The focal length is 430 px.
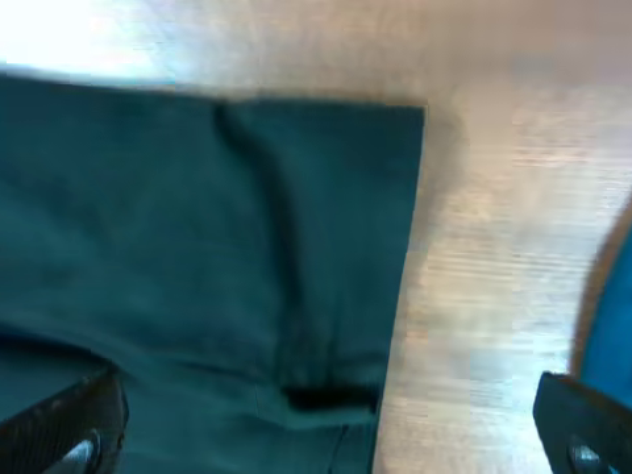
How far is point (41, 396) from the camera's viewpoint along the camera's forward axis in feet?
0.691

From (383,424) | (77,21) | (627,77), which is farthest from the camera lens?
(383,424)

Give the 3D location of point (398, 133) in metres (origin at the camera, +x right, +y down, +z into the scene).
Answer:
(0.030, -0.037, 0.152)

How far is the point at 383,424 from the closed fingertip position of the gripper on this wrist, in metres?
0.104

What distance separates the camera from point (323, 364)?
7.13 inches

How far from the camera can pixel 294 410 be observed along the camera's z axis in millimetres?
187

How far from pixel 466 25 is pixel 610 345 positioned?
125mm

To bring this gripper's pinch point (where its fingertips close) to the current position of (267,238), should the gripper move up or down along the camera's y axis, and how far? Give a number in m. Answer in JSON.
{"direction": "up", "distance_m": 0.034}

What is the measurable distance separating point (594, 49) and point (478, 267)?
0.083 meters

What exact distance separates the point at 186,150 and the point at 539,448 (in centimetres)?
19.0

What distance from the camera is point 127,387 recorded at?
20.3 centimetres

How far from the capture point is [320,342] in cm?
17.9

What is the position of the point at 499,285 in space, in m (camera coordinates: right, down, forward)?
(0.071, 0.018, 0.160)

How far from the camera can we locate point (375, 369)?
17.8 centimetres

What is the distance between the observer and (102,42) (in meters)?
0.162

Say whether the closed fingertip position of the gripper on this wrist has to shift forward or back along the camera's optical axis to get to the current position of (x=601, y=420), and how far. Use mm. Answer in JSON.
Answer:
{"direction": "back", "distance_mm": 24}

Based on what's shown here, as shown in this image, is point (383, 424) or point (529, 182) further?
point (383, 424)

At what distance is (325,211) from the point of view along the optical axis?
0.163 metres

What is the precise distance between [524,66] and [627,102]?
1.43 inches

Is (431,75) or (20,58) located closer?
(431,75)

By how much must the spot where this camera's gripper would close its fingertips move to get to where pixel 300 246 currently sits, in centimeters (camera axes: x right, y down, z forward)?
(-1.1, -3.1, 7.4)

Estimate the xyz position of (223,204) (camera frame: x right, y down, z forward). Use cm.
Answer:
(-3.6, -1.3, 17.1)

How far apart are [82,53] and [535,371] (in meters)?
0.216

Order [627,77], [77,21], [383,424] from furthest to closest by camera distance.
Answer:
1. [383,424]
2. [77,21]
3. [627,77]

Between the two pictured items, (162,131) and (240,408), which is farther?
(240,408)

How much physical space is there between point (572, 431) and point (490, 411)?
10.4 cm

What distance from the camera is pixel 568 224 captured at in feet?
0.491
